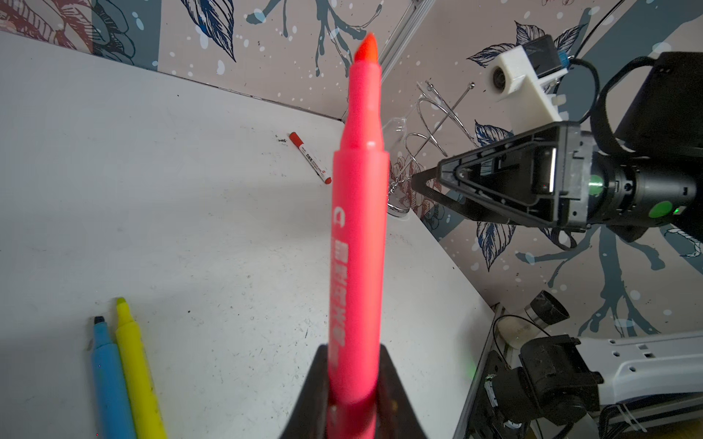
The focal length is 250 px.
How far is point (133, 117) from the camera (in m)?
0.351
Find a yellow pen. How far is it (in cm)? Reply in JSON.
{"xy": [155, 423], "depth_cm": 17.8}
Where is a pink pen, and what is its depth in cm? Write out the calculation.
Pixel: (362, 160)
Opposite edges: (332, 235), (385, 238)
Apparent size = √((385 - 332)² + (238 - 235)²) = 53 px
Physical size ≈ 1.4 cm
Depth = focal length × physical size / apparent size = 250 × 1.4 / 53 = 6.6 cm
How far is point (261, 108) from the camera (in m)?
0.583
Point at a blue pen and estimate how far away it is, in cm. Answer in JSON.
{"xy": [111, 387], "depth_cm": 17.6}
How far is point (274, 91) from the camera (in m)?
0.665
